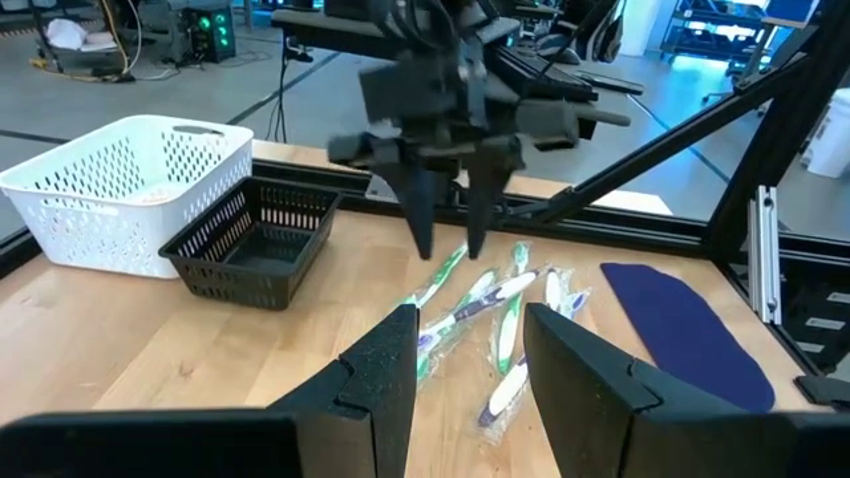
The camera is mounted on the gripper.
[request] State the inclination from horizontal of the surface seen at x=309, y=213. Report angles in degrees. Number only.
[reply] 78
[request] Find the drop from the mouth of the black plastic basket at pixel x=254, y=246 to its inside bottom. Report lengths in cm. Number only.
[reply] 5.0
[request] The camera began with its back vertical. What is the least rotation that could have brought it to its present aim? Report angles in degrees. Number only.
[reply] 34
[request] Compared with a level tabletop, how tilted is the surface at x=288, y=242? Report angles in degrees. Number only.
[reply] 5
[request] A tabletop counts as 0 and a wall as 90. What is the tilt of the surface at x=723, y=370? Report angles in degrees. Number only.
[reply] 1
